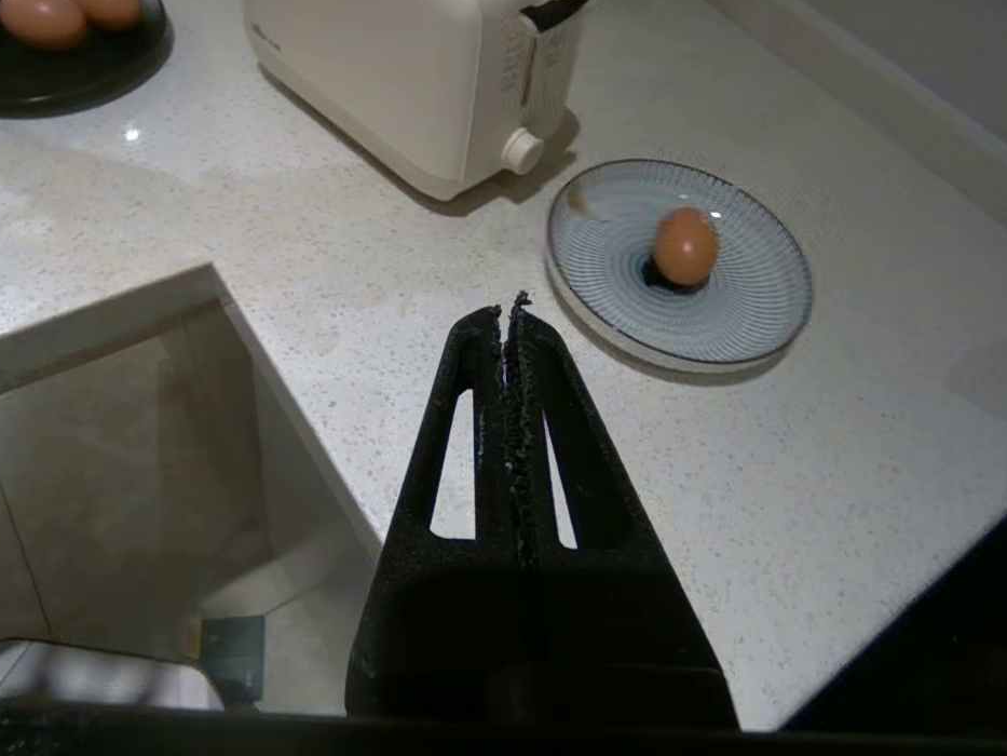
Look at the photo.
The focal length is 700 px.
Would nudging the camera leftward bring the egg @ 688,241 closer to the middle of the view?
=> no
Is the egg @ 688,241's pixel x-coordinate less than half the image width?
=> no
